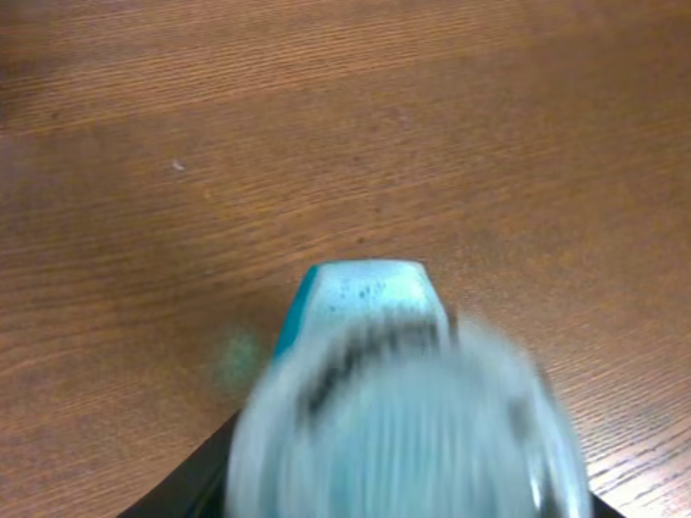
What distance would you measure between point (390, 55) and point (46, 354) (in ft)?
0.778

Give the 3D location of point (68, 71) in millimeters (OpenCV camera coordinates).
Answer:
(-140, -95, 244)

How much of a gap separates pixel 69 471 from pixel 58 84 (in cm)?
18.5

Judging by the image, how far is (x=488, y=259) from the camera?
25.8cm

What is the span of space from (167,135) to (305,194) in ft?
0.250

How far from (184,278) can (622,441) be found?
24.8cm

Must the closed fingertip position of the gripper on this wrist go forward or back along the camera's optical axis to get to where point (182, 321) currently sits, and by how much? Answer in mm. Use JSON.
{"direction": "forward", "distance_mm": 132}

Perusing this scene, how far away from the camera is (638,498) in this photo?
242mm

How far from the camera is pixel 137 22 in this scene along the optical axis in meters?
0.255

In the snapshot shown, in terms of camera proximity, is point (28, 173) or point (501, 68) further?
point (501, 68)

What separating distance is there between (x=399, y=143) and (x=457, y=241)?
0.064 metres

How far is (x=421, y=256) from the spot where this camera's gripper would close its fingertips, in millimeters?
165

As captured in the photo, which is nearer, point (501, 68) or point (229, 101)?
point (229, 101)

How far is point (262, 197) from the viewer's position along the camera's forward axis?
0.806ft

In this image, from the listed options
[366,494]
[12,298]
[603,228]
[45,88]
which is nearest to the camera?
[366,494]

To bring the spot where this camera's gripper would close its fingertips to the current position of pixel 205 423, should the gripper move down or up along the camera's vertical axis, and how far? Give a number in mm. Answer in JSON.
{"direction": "down", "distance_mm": 42}

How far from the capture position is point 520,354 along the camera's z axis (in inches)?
9.80

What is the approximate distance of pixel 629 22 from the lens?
1.026 feet

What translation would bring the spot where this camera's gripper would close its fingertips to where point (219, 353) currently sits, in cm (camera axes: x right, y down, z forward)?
(-6.4, 1.1, 13.1)

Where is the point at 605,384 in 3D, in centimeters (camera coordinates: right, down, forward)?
(14.6, 7.1, 25.3)

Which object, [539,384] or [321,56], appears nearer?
[539,384]

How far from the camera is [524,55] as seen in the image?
29.2cm

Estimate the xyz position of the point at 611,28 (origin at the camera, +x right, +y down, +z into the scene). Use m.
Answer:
(0.183, -0.159, 0.309)

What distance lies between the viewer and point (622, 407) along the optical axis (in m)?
0.251

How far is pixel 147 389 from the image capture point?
21.8 centimetres

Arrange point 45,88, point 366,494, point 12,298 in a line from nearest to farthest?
1. point 366,494
2. point 12,298
3. point 45,88

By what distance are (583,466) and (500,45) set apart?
254 millimetres
